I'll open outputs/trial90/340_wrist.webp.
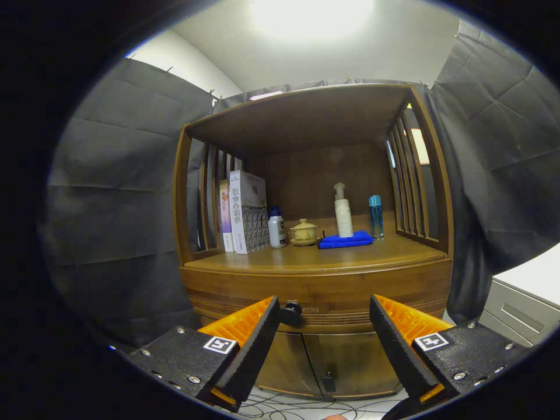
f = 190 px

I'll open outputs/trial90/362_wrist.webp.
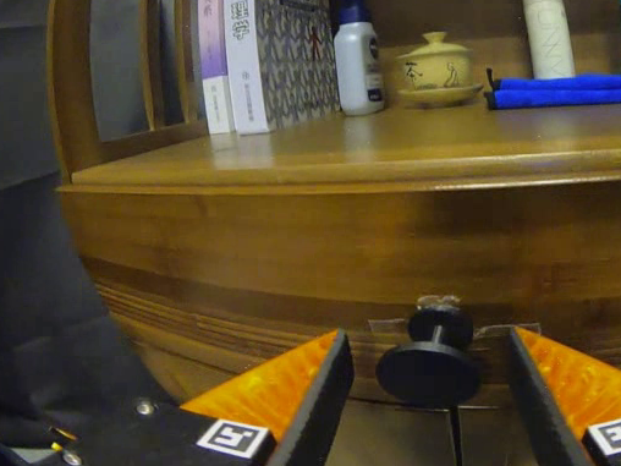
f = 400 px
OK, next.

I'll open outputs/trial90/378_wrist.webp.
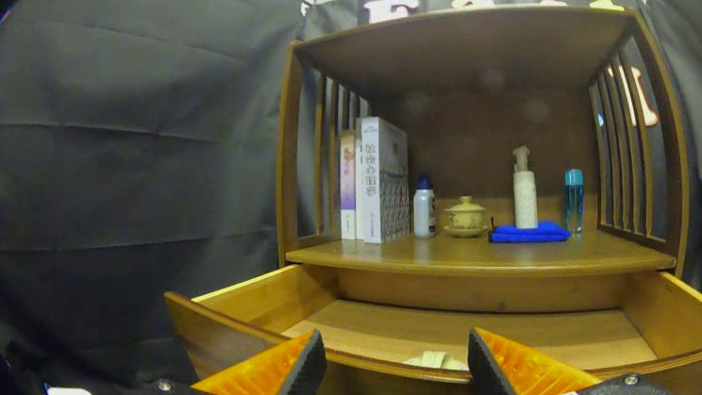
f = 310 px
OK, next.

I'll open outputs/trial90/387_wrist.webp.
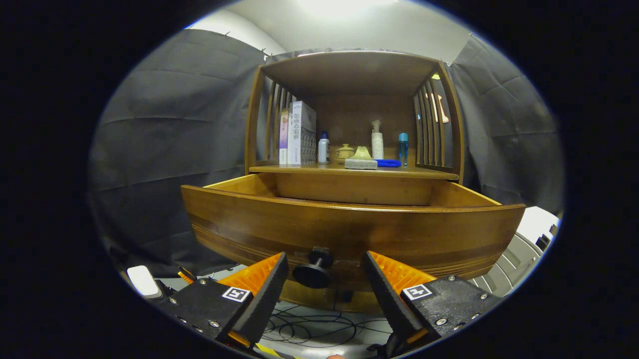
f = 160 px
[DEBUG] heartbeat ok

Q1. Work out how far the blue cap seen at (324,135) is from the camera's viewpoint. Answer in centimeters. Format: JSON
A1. {"result_cm": 54.5}

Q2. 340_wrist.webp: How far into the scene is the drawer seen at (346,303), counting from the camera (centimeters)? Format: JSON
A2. {"result_cm": 24.9}

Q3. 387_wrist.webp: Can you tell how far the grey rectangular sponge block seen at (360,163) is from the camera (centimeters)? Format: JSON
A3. {"result_cm": 33.3}

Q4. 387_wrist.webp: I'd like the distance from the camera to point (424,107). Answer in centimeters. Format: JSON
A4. {"result_cm": 42.6}

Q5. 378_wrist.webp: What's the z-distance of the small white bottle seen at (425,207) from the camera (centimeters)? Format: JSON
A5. {"result_cm": 54.0}

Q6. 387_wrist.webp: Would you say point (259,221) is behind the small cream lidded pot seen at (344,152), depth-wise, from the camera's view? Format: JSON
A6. {"result": false}

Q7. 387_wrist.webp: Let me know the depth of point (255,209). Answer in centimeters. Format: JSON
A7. {"result_cm": 16.6}

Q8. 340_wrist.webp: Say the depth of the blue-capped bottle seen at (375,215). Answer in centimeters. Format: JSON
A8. {"result_cm": 47.3}

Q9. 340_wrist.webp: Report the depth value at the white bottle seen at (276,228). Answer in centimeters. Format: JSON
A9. {"result_cm": 52.3}

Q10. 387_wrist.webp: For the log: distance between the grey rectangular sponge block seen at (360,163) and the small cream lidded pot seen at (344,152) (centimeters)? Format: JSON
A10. {"result_cm": 22.0}

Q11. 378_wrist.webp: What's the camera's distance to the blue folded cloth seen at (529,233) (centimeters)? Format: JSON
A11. {"result_cm": 42.9}

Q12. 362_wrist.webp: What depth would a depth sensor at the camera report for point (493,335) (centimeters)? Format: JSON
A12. {"result_cm": 15.0}

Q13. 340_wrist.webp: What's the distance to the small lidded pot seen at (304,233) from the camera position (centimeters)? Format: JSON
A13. {"result_cm": 50.6}

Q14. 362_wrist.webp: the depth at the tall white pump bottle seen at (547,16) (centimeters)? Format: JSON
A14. {"result_cm": 27.4}

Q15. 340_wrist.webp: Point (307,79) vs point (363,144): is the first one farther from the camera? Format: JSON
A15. {"result": true}

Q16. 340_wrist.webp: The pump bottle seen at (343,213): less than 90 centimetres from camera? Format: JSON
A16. {"result": true}

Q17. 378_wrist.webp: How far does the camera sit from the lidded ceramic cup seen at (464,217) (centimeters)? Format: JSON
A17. {"result_cm": 51.4}

